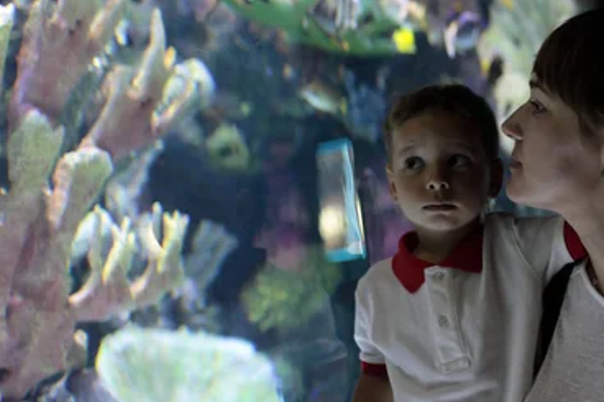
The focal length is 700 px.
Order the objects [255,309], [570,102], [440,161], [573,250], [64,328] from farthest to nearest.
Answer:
[255,309] > [64,328] > [440,161] > [573,250] > [570,102]

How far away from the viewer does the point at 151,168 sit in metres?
2.46

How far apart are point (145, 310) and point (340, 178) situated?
1.03 m

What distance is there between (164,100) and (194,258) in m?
0.57

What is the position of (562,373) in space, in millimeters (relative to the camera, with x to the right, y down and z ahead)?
(368, 244, 978)

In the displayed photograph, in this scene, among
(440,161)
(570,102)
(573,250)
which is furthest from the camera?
(440,161)

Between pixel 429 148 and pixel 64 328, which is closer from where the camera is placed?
pixel 429 148

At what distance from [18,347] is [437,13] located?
99.1 inches

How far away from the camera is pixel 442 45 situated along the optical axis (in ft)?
11.6

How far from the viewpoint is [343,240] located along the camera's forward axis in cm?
294

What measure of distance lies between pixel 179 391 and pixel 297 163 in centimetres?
101

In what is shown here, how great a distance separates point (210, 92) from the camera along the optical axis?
266cm

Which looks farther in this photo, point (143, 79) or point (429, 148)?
point (143, 79)

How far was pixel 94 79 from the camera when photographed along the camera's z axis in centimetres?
238

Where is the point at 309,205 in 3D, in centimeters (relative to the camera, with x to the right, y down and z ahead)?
(3, 2, 286)

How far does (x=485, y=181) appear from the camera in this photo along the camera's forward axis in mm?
1353

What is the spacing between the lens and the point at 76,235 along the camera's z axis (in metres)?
2.24

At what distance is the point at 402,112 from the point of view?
141 cm

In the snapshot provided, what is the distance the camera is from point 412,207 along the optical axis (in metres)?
1.35

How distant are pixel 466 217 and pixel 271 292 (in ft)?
4.82

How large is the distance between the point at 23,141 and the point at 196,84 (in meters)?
0.72

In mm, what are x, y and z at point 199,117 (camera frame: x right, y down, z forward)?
(-382, -312, 2625)

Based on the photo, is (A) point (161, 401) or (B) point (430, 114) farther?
(A) point (161, 401)
